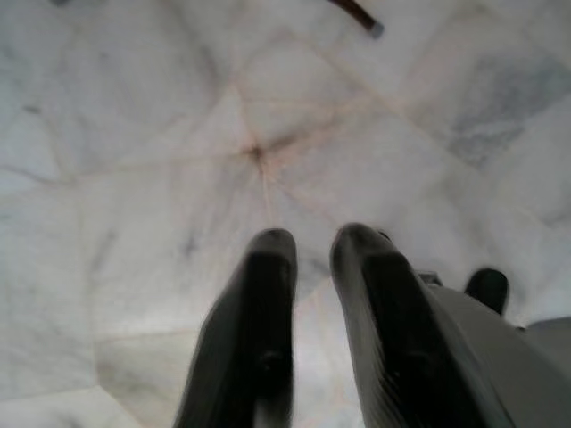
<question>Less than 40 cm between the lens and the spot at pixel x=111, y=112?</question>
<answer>No.</answer>
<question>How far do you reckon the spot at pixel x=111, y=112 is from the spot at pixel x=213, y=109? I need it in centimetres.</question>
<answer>The spot at pixel x=111, y=112 and the spot at pixel x=213, y=109 are 25.0 cm apart.</answer>
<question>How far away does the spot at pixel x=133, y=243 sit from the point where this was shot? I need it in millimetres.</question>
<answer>Looking through the camera, the spot at pixel x=133, y=243 is about 693 mm away.</answer>
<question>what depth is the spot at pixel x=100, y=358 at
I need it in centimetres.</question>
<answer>From the lens, the spot at pixel x=100, y=358 is about 69.2 cm away.</answer>
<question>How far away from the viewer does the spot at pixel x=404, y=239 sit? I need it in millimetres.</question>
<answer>The z-distance from the camera to the spot at pixel x=404, y=239 is 651 mm.</answer>
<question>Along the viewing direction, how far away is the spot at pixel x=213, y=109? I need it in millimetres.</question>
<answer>The spot at pixel x=213, y=109 lies at roughly 692 mm from the camera.</answer>
